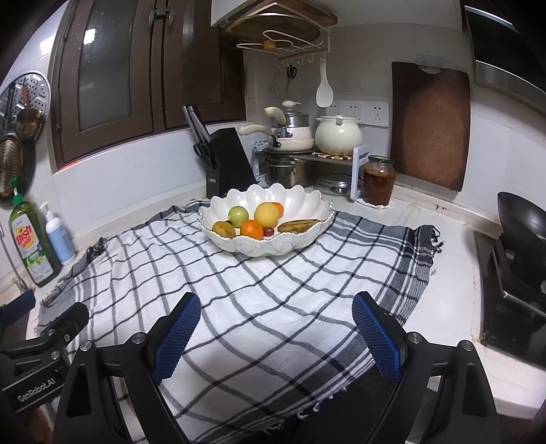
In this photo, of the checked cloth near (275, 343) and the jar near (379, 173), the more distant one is the jar.
